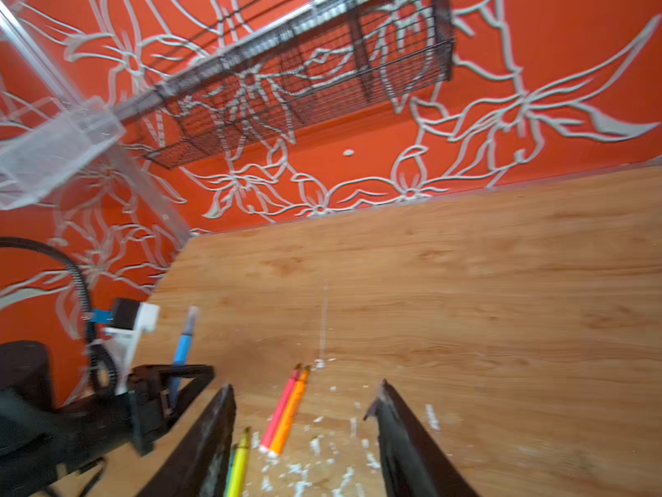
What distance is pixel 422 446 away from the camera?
0.070 metres

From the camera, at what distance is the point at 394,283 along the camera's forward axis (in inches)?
20.63

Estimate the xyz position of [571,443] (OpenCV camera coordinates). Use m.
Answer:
(0.250, 0.192, 0.324)

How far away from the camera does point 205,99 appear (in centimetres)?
59.0

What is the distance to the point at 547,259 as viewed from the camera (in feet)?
1.535

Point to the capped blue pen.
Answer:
(181,344)

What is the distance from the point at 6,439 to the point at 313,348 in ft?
1.205

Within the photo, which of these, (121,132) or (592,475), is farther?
(121,132)

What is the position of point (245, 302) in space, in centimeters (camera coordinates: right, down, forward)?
(-19.7, 11.3, 61.6)

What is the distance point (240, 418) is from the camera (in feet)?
1.455

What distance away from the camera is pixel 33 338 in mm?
546

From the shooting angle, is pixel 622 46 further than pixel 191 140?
No

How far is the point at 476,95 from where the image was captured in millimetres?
521

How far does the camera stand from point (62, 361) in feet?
1.935

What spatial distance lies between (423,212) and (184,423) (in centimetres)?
59.9

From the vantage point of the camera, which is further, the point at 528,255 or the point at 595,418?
the point at 528,255

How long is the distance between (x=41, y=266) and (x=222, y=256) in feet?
1.293

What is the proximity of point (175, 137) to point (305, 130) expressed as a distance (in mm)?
346
